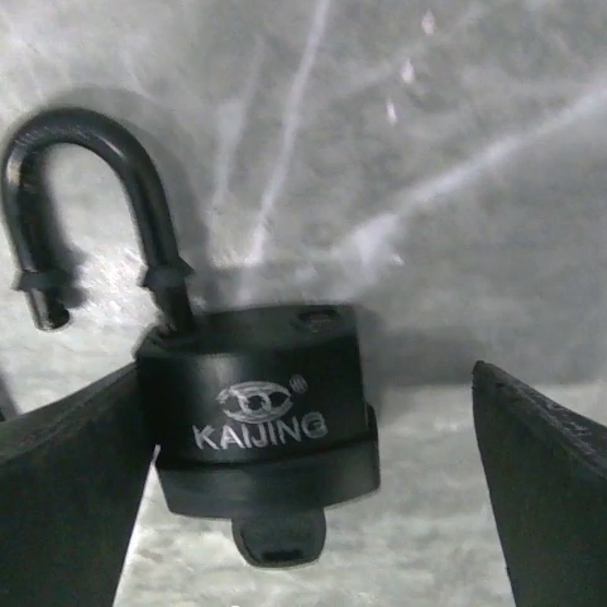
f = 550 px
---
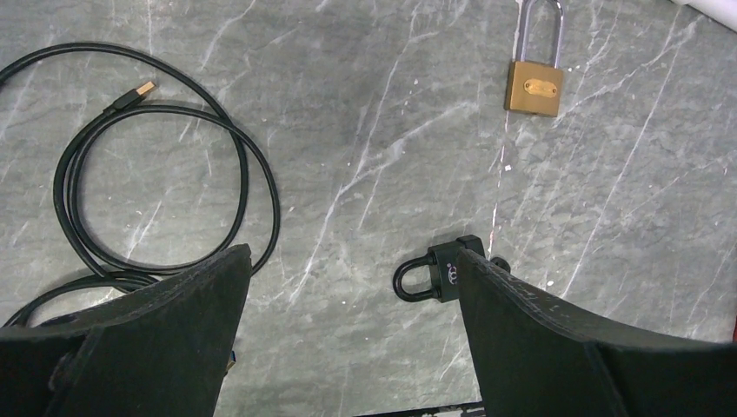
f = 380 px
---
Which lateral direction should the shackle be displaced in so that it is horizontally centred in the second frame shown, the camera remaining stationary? Left
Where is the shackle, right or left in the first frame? Left
